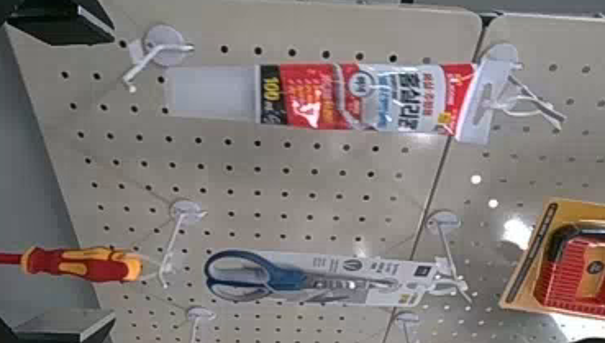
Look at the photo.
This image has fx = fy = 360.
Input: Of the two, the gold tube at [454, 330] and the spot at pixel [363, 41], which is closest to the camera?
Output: not in view
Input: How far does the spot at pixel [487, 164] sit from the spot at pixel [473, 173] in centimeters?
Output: 1.6cm
